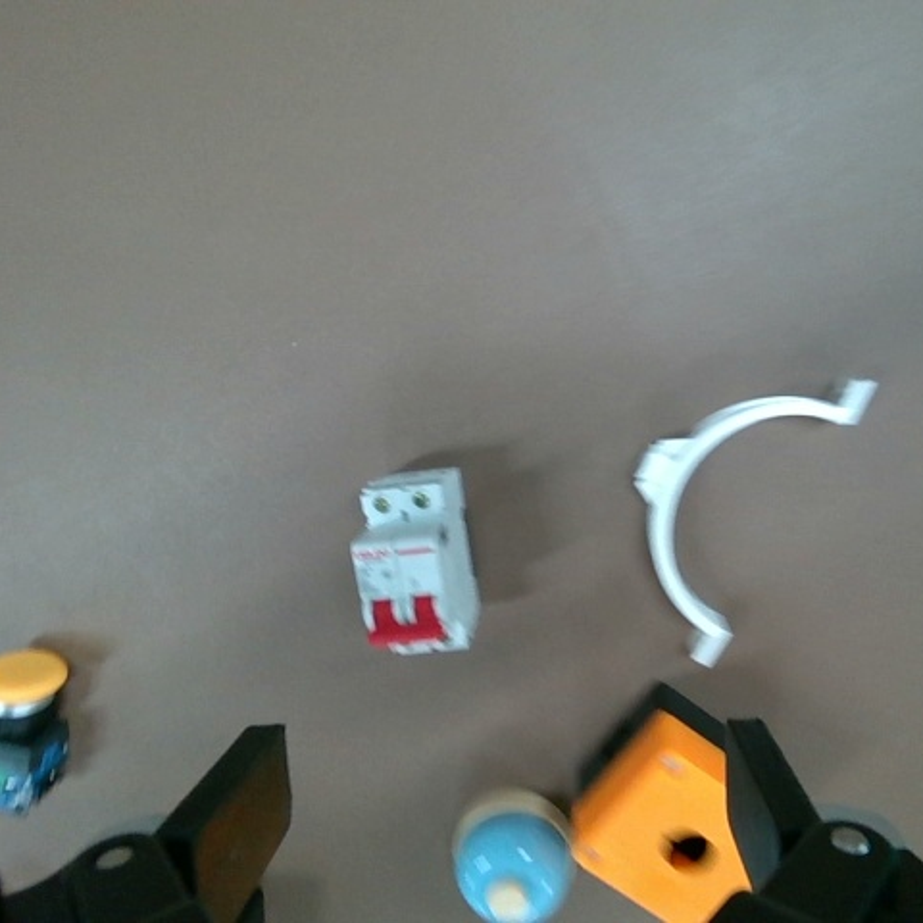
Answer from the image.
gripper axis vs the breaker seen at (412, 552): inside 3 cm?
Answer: no
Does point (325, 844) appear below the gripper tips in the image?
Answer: Yes.
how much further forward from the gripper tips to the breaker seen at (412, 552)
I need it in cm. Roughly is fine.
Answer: 15 cm from the fingertips.
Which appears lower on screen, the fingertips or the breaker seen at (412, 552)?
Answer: The fingertips are lower in the picture.
